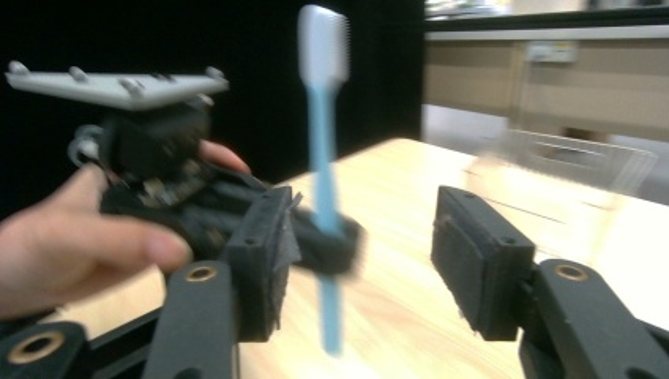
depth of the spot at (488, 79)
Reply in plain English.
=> The distance from the camera to the spot at (488, 79) is 141.0 cm.
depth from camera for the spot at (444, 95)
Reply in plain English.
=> The distance from the camera to the spot at (444, 95) is 156.2 cm.
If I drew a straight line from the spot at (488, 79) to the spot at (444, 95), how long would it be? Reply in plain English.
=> distance from the spot at (488, 79) to the spot at (444, 95) is roughly 20.5 cm
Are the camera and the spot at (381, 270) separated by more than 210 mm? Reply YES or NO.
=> YES
